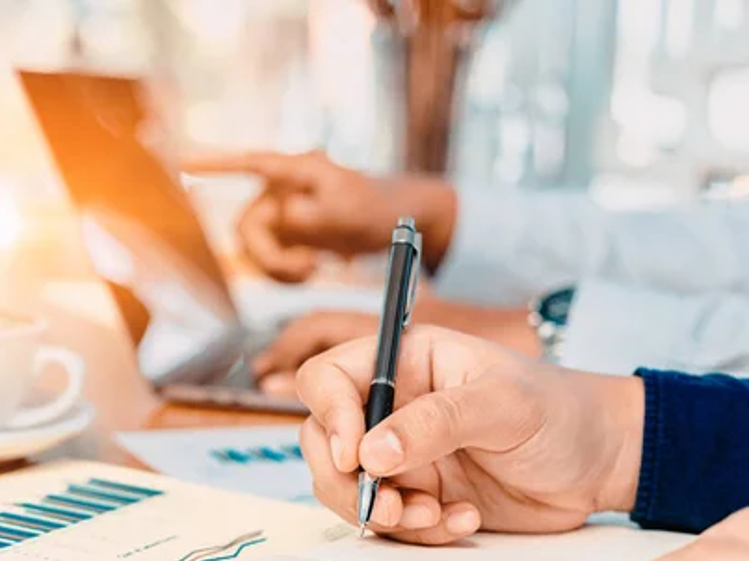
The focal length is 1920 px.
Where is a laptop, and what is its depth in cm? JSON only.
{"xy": [149, 242], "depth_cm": 118.0}
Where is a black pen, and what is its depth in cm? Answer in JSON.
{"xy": [389, 344], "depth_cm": 82.7}
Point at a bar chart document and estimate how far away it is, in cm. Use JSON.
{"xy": [65, 541], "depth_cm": 82.4}
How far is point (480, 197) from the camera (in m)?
1.548
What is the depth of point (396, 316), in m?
0.836
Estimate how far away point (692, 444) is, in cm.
88.8
